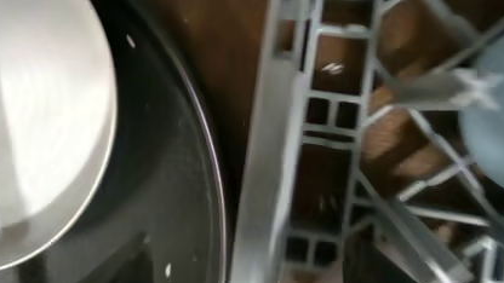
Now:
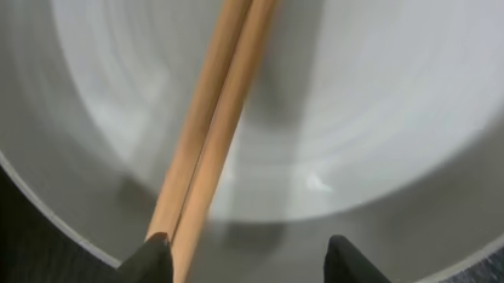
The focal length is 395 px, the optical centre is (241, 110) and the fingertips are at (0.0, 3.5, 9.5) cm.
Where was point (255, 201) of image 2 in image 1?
[9, 211]
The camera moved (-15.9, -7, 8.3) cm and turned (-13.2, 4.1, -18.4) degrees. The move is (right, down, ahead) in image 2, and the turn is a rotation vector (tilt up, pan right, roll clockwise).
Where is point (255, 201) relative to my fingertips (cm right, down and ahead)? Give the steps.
In image 1: (9, 211)
Lens distortion: small
With the camera's turn undone = (9, 211) rotated by (13.2, -4.1, 18.4) degrees = (-34, 37)
Parallax in x = -34 − 255 = -289 px
Pixels from centre = -34 − 241 = -275 px
Depth = (focal length × move right − pixels from centre × move ahead) / parallax = (395 × (-15.9) − (-275) × 8.3) / (-289) = (-6280.5 − (-2282.5)) / (-289) = -3998 / (-289) = 13.8 cm
Right of the camera = (x − centre x) × depth / focal length = (255 − 241) × 13.8 / 395 = 0.5 cm
Down from the camera = (y − centre y) × depth / focal length = (201 − 110) × 13.8 / 395 = 3.2 cm
Offset = (right, down, depth) − fingertips = (0.5, 3.2, 13.8) − (0.0, 3.5, 9.5) = (0.5, -0.3, 4.3) cm
Would closing now pinch that exact spot? no
